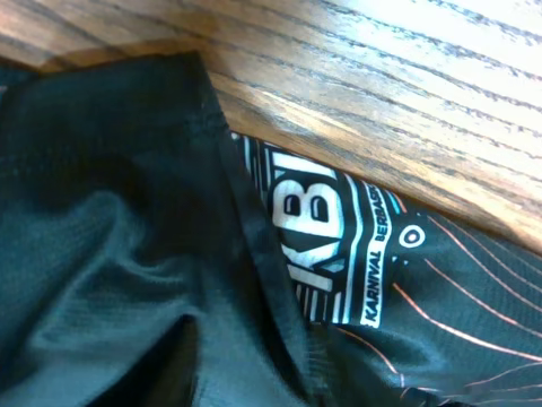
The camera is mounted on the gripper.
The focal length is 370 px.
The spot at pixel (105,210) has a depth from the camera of 9.8 cm.
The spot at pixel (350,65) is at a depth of 9.6 cm.
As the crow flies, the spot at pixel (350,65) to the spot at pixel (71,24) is 7.1 cm.
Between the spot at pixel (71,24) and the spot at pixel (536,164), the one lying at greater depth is the spot at pixel (536,164).
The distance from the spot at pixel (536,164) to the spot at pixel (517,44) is 3.8 cm.
